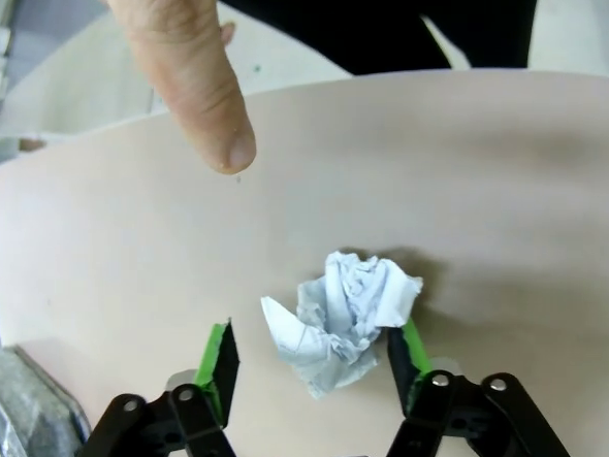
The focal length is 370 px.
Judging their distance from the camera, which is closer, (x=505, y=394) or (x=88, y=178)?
(x=505, y=394)

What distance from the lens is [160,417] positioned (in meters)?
0.09

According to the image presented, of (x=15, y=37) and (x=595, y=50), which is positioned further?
(x=15, y=37)

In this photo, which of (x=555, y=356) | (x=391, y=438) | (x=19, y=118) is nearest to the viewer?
(x=555, y=356)

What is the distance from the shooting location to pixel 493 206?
0.14m

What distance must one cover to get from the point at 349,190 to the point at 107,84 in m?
2.04

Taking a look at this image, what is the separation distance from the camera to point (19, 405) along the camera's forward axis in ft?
0.97

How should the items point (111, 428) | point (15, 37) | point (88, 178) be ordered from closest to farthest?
point (111, 428)
point (88, 178)
point (15, 37)

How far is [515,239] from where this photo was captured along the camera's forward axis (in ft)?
0.43

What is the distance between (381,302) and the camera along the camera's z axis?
13.6 cm

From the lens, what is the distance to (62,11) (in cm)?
220.1

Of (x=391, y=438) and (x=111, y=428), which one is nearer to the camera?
(x=111, y=428)

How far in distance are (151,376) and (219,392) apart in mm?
176

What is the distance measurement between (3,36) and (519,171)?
4614 millimetres

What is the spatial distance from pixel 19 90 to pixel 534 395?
396.9cm

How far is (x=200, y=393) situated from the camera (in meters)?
0.10

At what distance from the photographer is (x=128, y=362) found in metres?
0.27

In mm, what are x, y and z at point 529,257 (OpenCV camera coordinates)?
(87, 11, 128)

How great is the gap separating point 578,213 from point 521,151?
33 mm

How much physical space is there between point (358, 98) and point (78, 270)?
0.936ft

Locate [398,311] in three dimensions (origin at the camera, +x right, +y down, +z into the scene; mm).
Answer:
(34, 30, 131)

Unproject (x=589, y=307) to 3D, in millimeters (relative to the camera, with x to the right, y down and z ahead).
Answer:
(111, 30, 115)

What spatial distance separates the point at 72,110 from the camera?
1943mm
